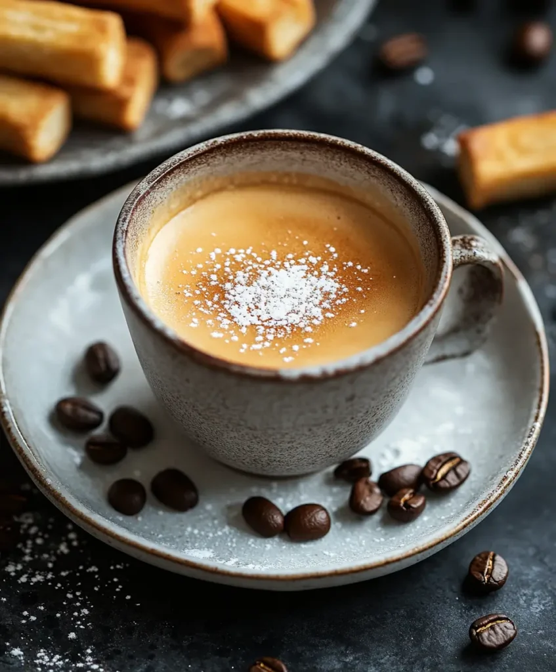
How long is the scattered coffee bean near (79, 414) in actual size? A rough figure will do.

It measures roughly 1cm.

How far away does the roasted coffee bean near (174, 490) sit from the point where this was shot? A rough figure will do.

31cm from the camera.

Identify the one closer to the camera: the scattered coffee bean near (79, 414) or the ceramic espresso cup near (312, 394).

The closer one is the ceramic espresso cup.

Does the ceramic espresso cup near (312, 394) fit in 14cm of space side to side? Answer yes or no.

yes

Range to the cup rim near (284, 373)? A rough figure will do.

About 27cm.

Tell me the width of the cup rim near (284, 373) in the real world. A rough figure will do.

7cm or so.

